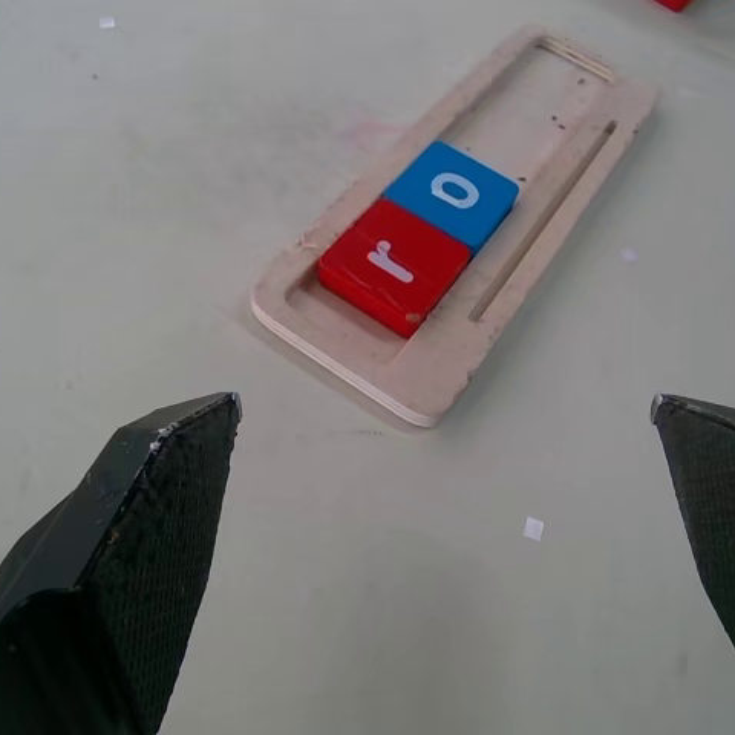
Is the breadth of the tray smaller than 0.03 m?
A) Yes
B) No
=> B
